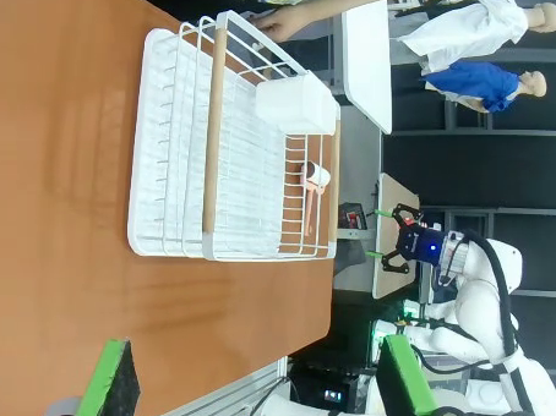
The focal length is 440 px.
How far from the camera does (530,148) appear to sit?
3.53 meters

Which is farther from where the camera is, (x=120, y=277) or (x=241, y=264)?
(x=241, y=264)

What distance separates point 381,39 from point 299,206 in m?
1.05

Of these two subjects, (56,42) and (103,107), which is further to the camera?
(103,107)

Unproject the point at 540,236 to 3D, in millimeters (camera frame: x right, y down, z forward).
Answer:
(2337, 232, 3468)

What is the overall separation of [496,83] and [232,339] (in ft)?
8.61

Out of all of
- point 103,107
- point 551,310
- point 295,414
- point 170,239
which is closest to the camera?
point 103,107

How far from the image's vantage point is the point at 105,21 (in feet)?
1.60

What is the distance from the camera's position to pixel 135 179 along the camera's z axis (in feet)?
1.79

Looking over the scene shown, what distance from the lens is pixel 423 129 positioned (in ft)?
13.04

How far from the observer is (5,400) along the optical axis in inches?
14.24

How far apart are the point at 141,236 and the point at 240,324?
30.8 centimetres

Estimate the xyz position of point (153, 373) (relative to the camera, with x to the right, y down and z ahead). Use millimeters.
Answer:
(-173, 232, 576)

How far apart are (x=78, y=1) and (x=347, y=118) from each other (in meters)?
2.43

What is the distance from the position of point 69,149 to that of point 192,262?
0.28m

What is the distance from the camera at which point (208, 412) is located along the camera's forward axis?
865mm

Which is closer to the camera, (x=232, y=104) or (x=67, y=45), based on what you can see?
(x=67, y=45)

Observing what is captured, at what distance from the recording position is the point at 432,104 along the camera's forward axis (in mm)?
3939

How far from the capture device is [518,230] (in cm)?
356.1

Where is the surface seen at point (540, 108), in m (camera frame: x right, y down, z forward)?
(2.405, -0.924, 3.505)

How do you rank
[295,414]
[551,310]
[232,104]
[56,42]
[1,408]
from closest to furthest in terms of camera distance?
[1,408]
[56,42]
[232,104]
[295,414]
[551,310]

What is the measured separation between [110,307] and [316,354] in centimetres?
195.2

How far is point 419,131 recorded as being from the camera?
3.99 m
